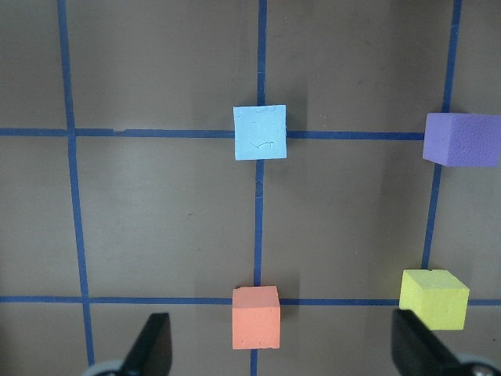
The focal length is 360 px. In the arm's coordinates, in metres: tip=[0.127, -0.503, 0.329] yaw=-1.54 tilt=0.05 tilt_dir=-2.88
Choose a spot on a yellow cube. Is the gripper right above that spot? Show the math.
Yellow cube: pixel (432, 298)
Going straight down, the gripper lands at: (258, 192)
Error right in the picture ≈ 0.217 m
Error up in the picture ≈ -0.133 m
Picture right, in the arm's axes = (cos(yaw), sin(yaw)) = (cos(-1.54), sin(-1.54)) = (0.031, -1.000)
Picture up, in the arm's axes = (-sin(yaw), cos(yaw)) = (1.000, 0.031)
Move = error right × picture right + error up × picture up = 0.217 × (0.031, -1.000) + (-0.133) × (1.000, 0.031) = (-0.126, -0.221) m
Target = tip + move = (0.127, -0.503) + (-0.126, -0.221) = (0.001, -0.724) m
Distance to move = √((-0.126)² + (-0.221)²) = 0.254 m
Lined up (within 0.02 m)? 0.254 ≥ 0.02, so no
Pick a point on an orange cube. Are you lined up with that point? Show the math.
Orange cube: pixel (256, 317)
Going straight down, the gripper lands at: (258, 192)
Error right in the picture ≈ -0.008 m
Error up in the picture ≈ -0.154 m
Picture right, in the arm's axes = (cos(yaw), sin(yaw)) = (cos(-1.54), sin(-1.54)) = (0.031, -1.000)
Picture up, in the arm's axes = (-sin(yaw), cos(yaw)) = (1.000, 0.031)
Move = error right × picture right + error up × picture up = -0.008 × (0.031, -1.000) + (-0.154) × (1.000, 0.031) = (-0.154, 0.003) m
Target = tip + move = (0.127, -0.503) + (-0.154, 0.003) = (-0.027, -0.500) m
Distance to move = √((-0.154)² + 0.003²) = 0.154 m
Lined up (within 0.02 m)? 0.154 ≥ 0.02, so no
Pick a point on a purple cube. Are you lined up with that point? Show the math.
Purple cube: pixel (462, 140)
Going straight down, the gripper lands at: (258, 192)
Error right in the picture ≈ 0.232 m
Error up in the picture ≈ 0.066 m
Picture right, in the arm's axes = (cos(yaw), sin(yaw)) = (cos(-1.54), sin(-1.54)) = (0.031, -1.000)
Picture up, in the arm's axes = (-sin(yaw), cos(yaw)) = (1.000, 0.031)
Move = error right × picture right + error up × picture up = 0.232 × (0.031, -1.000) + 0.066 × (1.000, 0.031) = (0.073, -0.230) m
Target = tip + move = (0.127, -0.503) + (0.073, -0.230) = (0.200, -0.733) m
Distance to move = √(0.073² + (-0.230)²) = 0.241 m
Lined up (within 0.02 m)? 0.241 ≥ 0.02, so no
